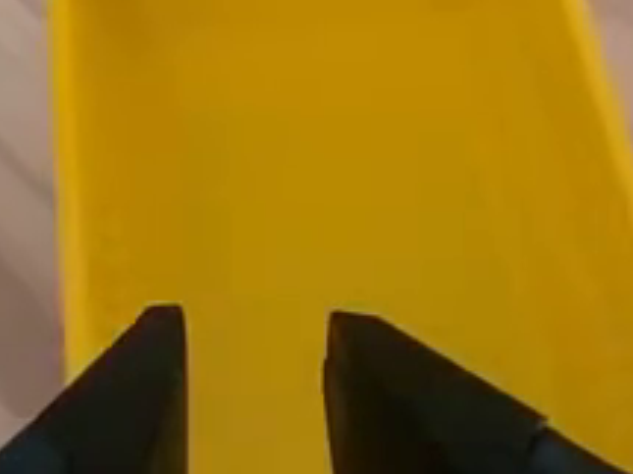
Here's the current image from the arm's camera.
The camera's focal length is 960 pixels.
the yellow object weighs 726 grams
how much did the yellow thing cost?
can't tell from the photo
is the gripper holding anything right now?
no, there's nothing visible between its jaws.
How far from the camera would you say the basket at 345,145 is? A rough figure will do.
Estimated at 26 cm.
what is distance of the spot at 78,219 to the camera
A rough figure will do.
Roughly 19 cm from the viewpoint.
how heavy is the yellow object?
it weighs 726 grams.
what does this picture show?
a blurry close-up of a big yellow tray-like object with raised edges on a pale surface, with two dark gripper jaws at the bottom.
